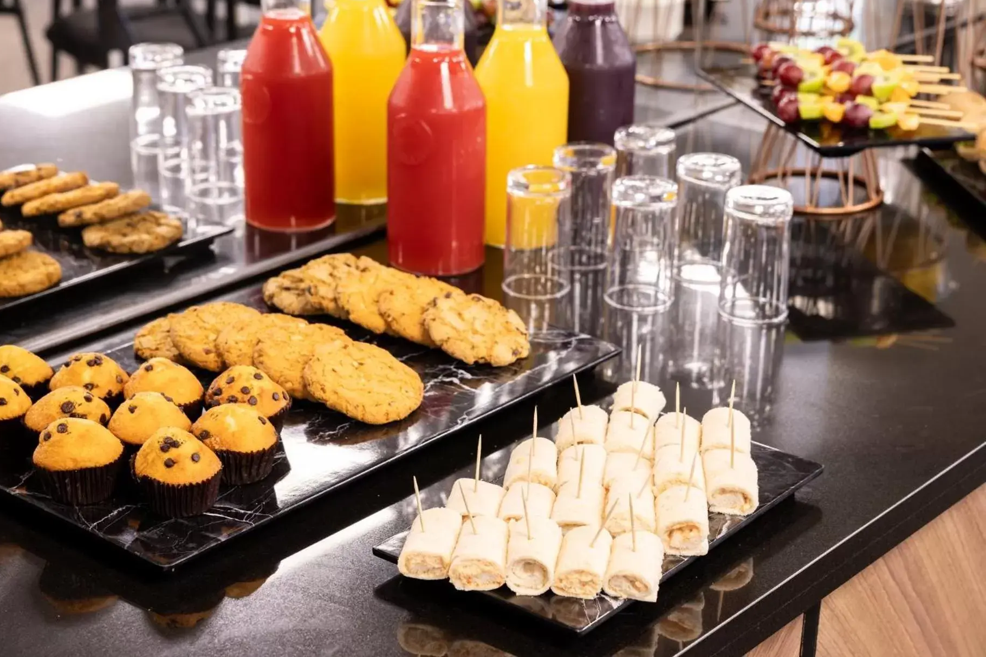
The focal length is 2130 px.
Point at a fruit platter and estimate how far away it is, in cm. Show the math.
Position in the image: (849, 96)
Edge pixels: (702, 74), (977, 123)
Apparent size = sqrt((977 - 702)**2 + (123 - 74)**2) = 279 px
Actual size ~ 26.4 cm
Depth = focal length * actual size / apparent size = 2130 * 26.4 / 279 = 201.5 cm
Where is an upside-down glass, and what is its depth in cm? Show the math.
Position in the image: (147, 107)
Edge pixels: (141, 187), (153, 43)
Apparent size = sqrt((153 - 141)**2 + (187 - 43)**2) = 144 px
Actual size ~ 14.4 cm
Depth = focal length * actual size / apparent size = 2130 * 14.4 / 144 = 213.0 cm
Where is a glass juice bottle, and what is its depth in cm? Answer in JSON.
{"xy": [437, 142], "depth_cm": 181.3}
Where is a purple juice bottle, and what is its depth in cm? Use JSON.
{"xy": [597, 45], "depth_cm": 195.8}
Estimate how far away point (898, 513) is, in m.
1.531
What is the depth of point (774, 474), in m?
1.522
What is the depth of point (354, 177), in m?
2.019
